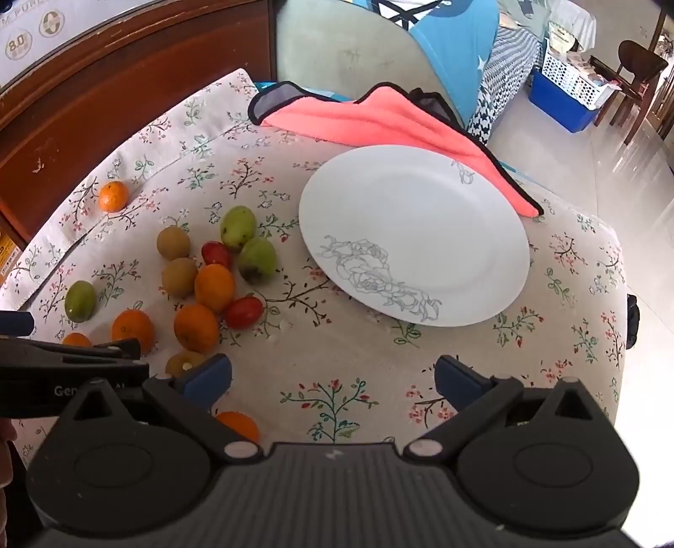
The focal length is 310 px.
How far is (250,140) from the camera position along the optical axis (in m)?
0.329

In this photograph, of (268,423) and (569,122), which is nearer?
(268,423)

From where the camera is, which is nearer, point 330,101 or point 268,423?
point 268,423

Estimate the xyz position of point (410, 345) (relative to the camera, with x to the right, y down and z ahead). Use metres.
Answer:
(0.053, 0.042, 0.207)

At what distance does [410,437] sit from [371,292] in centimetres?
10.1

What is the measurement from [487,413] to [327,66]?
48.5cm

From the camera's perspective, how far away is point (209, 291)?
19.7 cm

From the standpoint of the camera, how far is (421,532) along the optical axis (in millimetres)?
35

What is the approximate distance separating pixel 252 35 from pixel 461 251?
0.415 m

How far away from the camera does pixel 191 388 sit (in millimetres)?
92

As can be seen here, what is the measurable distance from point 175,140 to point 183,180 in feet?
0.236

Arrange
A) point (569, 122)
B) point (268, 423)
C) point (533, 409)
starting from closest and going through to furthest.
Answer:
point (533, 409)
point (268, 423)
point (569, 122)

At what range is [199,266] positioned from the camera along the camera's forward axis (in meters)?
0.234

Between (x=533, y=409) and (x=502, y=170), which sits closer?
(x=533, y=409)

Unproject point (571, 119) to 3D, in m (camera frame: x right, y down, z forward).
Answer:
(1.255, -0.863, 1.114)

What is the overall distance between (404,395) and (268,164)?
0.822ft

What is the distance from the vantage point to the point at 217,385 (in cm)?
10.8

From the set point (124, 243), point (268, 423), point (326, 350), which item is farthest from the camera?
point (124, 243)

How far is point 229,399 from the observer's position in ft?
0.605

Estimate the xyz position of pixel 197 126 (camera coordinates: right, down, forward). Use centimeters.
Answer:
(-16.3, -19.0, 32.0)

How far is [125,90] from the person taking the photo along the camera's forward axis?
0.243m

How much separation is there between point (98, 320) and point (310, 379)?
0.181 meters

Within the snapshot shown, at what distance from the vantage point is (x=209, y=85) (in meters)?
0.333
